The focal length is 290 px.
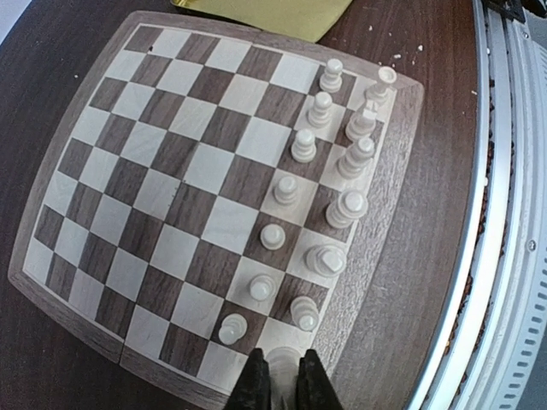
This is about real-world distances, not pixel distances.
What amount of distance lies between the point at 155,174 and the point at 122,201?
1.24 inches

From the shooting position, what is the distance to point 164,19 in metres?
0.211

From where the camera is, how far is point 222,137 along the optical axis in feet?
0.632

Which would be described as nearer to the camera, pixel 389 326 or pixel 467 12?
pixel 389 326

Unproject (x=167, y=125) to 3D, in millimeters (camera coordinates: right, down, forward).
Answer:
(-84, -65, 195)

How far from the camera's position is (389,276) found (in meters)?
0.199

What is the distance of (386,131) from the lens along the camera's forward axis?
0.191m

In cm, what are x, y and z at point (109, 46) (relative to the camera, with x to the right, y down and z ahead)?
(-16.2, -15.8, 20.8)

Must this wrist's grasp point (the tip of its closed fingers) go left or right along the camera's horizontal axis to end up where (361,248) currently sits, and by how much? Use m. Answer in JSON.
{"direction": "right", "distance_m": 0.050}

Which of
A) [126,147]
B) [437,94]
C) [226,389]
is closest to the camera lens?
[226,389]

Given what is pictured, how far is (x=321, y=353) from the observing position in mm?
170

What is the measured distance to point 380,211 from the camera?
18.3cm

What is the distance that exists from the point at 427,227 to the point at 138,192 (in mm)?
218

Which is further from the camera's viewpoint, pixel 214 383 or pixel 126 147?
pixel 126 147

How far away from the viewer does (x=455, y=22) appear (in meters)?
0.237

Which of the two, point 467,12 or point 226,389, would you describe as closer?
point 226,389

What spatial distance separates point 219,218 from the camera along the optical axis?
184 millimetres

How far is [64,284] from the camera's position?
178 millimetres

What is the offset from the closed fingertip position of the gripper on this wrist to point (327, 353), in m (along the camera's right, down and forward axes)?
(0.029, 0.037, 0.077)

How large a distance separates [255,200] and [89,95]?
18.0cm

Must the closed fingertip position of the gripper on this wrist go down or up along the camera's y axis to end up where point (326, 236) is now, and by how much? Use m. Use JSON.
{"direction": "up", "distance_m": 0.039}

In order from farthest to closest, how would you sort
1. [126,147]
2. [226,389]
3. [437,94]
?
1. [437,94]
2. [126,147]
3. [226,389]

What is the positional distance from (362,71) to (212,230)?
163mm

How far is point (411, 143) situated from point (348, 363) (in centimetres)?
16.8

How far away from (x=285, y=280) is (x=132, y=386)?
16.6 centimetres

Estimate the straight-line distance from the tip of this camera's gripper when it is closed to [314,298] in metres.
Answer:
0.085

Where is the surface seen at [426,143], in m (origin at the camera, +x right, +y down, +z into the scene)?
(0.121, -0.058, 0.214)
